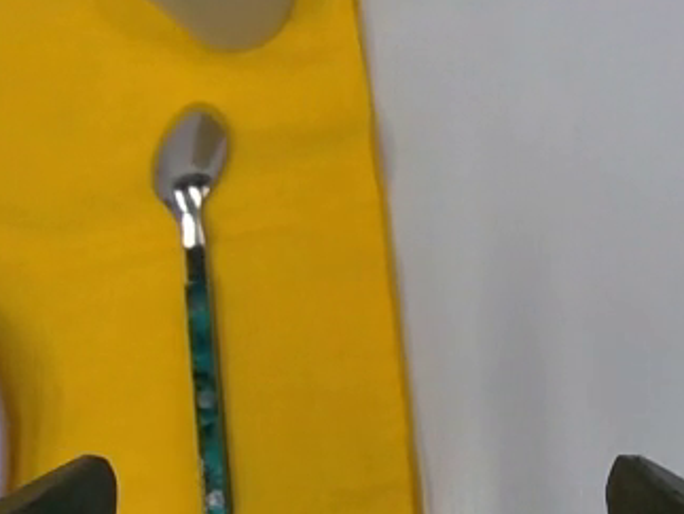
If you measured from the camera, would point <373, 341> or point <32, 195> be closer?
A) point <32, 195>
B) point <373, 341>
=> B
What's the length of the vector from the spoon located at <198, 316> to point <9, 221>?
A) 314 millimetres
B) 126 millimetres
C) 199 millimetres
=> B
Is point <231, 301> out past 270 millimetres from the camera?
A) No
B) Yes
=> B
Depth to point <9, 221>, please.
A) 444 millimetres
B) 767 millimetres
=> A
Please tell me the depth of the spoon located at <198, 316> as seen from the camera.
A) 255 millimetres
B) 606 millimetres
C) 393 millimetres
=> C
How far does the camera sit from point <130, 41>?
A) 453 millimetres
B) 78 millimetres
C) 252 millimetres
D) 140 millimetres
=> A
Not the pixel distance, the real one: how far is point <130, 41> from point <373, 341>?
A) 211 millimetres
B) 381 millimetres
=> A
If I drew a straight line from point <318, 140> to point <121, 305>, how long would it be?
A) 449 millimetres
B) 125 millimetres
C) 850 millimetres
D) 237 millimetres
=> B
